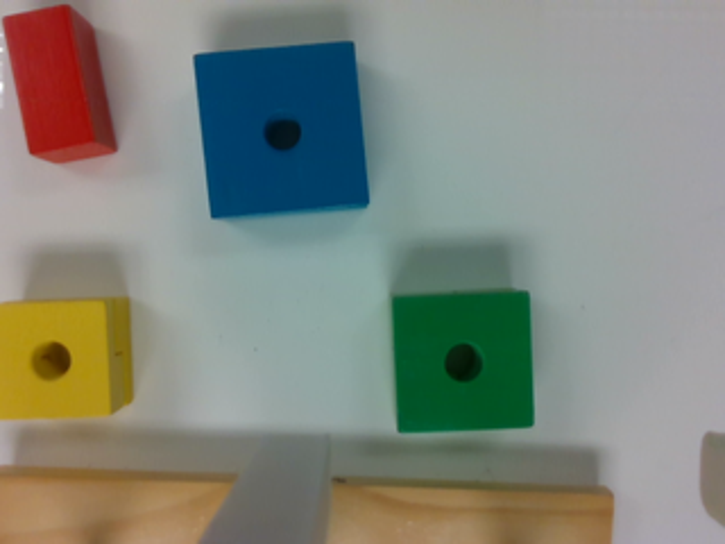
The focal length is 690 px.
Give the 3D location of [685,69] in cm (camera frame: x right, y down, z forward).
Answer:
(15.1, -9.5, 33.0)

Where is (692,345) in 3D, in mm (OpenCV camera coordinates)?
(156, 36, 334)

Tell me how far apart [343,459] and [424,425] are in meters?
0.053

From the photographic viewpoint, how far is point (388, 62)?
328 mm

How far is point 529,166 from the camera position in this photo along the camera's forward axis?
330 millimetres

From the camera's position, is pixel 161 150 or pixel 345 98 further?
pixel 161 150

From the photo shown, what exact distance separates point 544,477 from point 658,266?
114 mm

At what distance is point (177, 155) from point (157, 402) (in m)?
0.117

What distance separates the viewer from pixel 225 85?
11.75 inches

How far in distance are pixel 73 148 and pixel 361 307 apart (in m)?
0.147

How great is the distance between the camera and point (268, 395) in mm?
332

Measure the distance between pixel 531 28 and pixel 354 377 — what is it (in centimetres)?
18.5

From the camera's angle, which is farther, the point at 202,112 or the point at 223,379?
the point at 223,379

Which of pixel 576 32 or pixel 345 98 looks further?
pixel 576 32

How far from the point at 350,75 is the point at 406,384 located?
135 millimetres

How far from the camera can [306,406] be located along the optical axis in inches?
13.09

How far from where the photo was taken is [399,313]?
0.989ft

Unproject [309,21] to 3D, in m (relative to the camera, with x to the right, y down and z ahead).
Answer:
(-0.026, -0.117, 0.327)

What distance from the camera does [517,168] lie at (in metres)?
0.330

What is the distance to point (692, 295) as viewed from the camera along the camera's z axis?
1.093ft

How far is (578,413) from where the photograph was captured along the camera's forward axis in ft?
1.097
